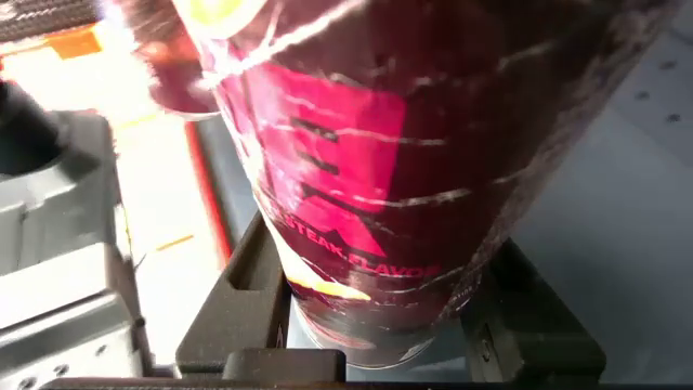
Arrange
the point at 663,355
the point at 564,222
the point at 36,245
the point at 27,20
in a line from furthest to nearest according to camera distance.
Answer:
the point at 27,20 > the point at 36,245 > the point at 564,222 > the point at 663,355

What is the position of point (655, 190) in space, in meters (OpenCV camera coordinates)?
(0.209, -0.003, 0.236)

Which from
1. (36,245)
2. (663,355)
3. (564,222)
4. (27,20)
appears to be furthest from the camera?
(27,20)

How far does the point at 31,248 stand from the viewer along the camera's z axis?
0.323 meters

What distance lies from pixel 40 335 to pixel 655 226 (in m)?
0.456

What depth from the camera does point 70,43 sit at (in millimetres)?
587

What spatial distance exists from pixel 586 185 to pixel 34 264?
1.487 ft

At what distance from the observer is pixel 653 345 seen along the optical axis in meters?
0.183

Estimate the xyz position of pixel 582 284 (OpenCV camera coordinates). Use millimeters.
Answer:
(136, 52, 201)

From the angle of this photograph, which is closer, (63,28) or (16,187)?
(16,187)

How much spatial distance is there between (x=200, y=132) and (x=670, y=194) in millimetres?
328

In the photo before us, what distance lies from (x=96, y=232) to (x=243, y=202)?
207mm

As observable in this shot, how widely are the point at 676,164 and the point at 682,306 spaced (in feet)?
0.335

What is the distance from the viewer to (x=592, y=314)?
19.1 centimetres

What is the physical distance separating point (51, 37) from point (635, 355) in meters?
0.810

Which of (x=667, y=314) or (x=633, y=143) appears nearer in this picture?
(x=667, y=314)

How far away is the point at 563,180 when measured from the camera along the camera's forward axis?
242 mm

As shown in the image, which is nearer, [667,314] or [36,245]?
[667,314]

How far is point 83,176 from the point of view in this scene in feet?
1.232

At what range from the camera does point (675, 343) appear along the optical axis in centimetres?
18.3

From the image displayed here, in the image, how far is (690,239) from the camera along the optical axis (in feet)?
0.708

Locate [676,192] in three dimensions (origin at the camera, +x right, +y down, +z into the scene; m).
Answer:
(0.221, -0.001, 0.234)

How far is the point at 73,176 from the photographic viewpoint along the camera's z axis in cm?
37.0
